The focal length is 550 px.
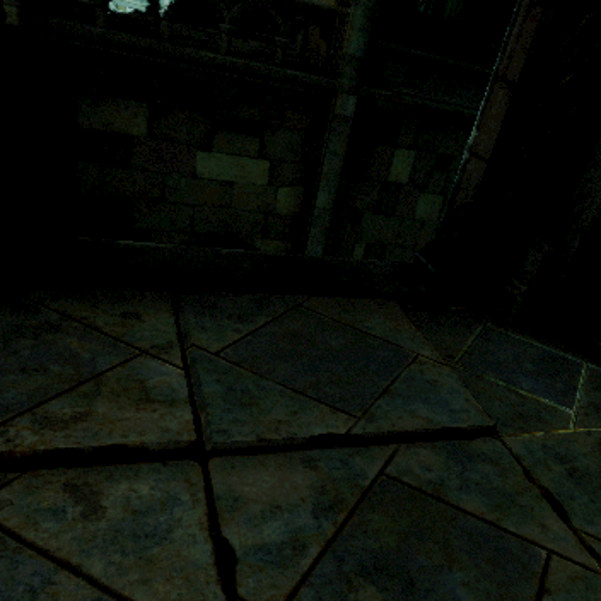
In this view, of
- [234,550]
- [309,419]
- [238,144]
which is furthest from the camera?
[238,144]

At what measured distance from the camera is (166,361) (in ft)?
5.82

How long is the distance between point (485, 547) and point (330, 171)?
37.0 feet

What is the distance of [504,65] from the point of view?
302 cm

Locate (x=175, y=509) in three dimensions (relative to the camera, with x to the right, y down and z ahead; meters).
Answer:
(-0.30, 0.52, 1.31)

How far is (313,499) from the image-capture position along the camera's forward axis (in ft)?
4.61

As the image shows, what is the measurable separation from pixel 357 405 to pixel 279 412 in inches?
10.7

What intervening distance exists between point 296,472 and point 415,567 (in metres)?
0.41

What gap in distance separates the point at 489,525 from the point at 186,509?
82 cm

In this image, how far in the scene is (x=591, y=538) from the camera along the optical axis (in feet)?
4.71

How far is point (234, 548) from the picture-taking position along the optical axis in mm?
1231

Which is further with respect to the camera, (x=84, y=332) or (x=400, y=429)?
(x=84, y=332)

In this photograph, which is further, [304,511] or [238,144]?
[238,144]

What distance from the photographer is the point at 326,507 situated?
4.54 feet

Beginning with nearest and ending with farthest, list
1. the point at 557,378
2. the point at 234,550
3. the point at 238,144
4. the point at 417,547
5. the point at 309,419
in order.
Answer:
the point at 234,550 → the point at 417,547 → the point at 309,419 → the point at 557,378 → the point at 238,144

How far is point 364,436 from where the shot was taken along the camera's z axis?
1.63 metres

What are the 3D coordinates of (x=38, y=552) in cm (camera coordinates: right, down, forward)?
(-55, 54, 115)

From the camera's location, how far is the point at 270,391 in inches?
68.2

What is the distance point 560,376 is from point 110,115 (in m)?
10.3

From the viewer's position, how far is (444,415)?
1.78 metres

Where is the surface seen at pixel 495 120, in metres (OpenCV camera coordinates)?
(1.08, -0.97, 3.05)

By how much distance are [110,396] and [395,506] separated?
86 cm
